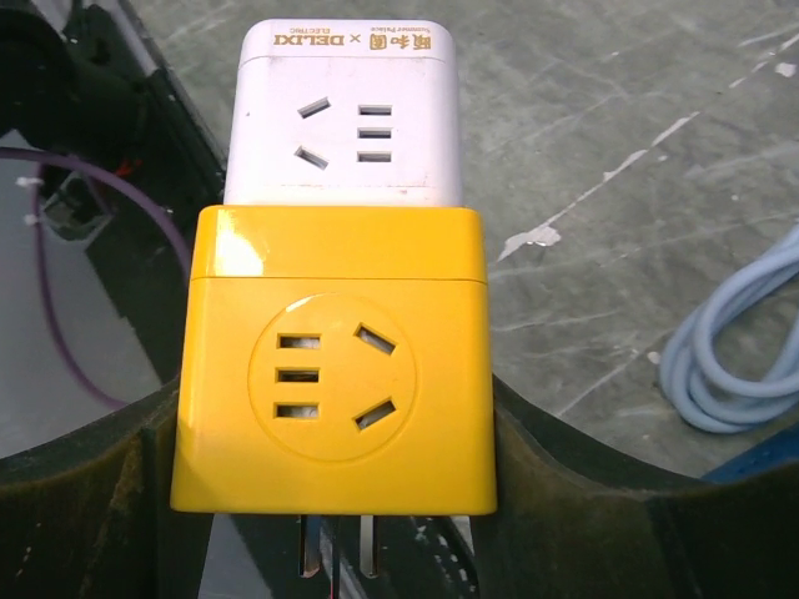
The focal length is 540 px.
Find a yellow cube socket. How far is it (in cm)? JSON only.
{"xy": [335, 387], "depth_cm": 10.0}
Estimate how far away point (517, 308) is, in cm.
28.4
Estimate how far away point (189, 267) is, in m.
0.361
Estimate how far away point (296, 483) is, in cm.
9.6
